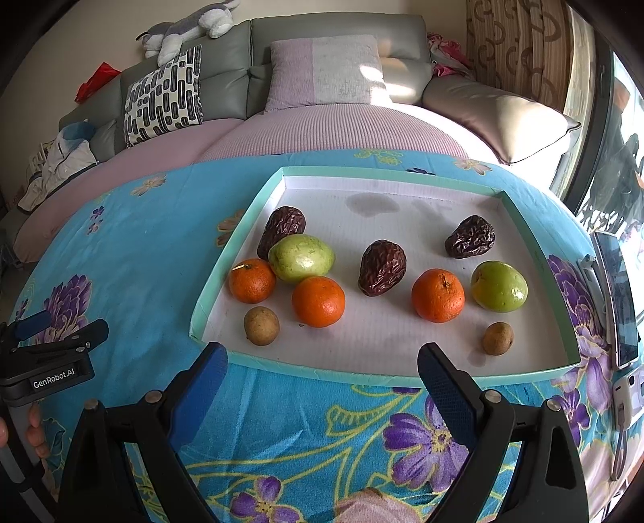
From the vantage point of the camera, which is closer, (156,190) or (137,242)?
(137,242)

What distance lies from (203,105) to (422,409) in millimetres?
1118

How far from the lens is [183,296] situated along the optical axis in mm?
200

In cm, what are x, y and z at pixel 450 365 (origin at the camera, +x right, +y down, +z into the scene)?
(5.1, 3.5, 8.3)

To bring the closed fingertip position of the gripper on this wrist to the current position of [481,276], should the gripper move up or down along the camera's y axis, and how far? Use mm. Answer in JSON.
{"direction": "up", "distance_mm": 37}

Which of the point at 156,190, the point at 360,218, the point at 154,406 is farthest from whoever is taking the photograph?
the point at 156,190

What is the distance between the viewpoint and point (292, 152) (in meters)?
0.426

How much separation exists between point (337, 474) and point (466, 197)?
0.314 m

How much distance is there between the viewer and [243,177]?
1.121ft

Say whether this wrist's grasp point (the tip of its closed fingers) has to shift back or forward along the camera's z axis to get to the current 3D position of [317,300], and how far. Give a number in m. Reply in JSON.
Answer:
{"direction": "forward", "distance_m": 0.026}

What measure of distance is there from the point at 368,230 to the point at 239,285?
5.26 inches

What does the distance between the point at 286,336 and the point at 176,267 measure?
148 millimetres

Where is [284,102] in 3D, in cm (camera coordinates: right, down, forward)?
(-11.5, -54.9, 63.2)

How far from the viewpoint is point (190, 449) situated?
11.5 centimetres

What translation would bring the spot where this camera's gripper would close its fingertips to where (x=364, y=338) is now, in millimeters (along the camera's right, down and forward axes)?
(29, 7, 37)

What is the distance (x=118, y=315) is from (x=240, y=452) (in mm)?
186

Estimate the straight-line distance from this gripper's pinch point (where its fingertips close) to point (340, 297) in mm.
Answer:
40

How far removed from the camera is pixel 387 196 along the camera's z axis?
0.276 metres

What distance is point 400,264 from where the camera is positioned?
175 mm

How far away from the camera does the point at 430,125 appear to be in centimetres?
46.9

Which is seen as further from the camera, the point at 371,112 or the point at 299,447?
the point at 371,112

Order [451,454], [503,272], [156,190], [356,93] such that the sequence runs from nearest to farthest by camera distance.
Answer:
[451,454] → [503,272] → [156,190] → [356,93]

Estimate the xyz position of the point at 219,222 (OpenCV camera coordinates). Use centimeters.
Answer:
(-12.2, -6.5, 27.3)

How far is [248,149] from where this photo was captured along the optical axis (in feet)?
1.479

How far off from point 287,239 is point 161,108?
95.3 cm

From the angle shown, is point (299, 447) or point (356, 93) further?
point (356, 93)

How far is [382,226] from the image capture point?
0.788 feet
